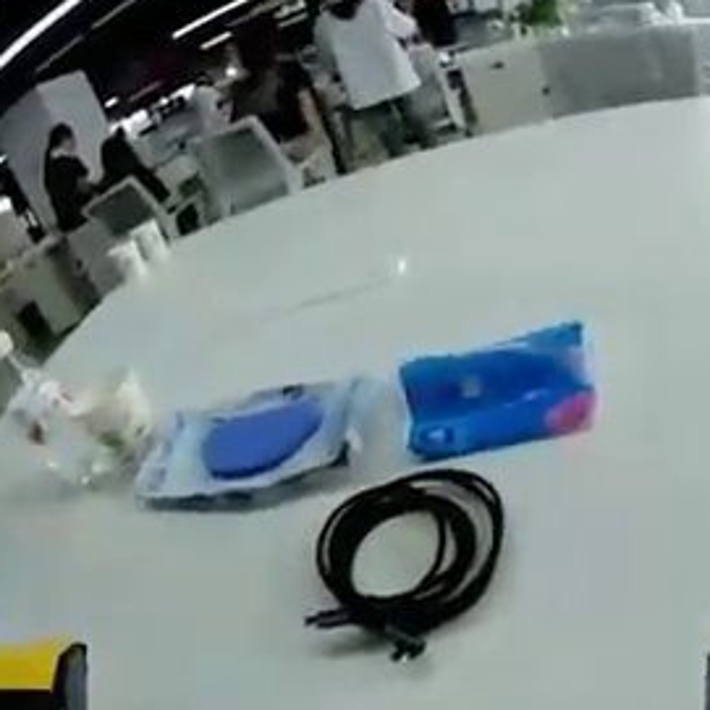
Query: Would the NumPy slice img[:, img.shape[1] // 2:] include the packet near <499, 389>?
Result: yes
Query: If the robot turned its wrist camera as little as possible so that the bottle near <58, 428> just slipped out of view, would it turn right or left?
Result: right
Query: Suppose a tracker confused the two and placed the packet near <499, 389> at the bottle near <58, 428>'s location. In the image, is its error toward the left or right?
Result: left
Query: To protect a centred gripper from the bagged plate near <247, 441>, on which side should a bumper pad go, left or right?
Result: left
